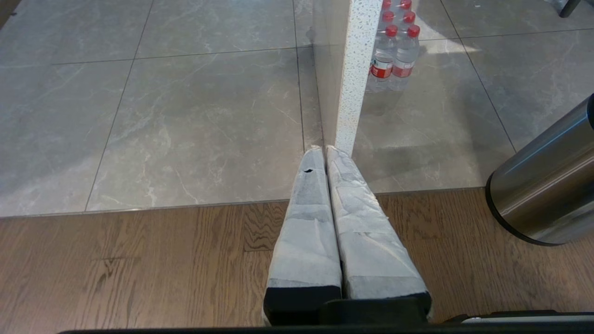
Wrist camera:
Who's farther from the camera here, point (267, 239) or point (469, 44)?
point (469, 44)

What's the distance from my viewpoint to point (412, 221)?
77.4cm

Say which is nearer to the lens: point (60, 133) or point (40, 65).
point (60, 133)

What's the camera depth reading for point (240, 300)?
68.9cm

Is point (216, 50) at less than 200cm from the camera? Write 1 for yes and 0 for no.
1

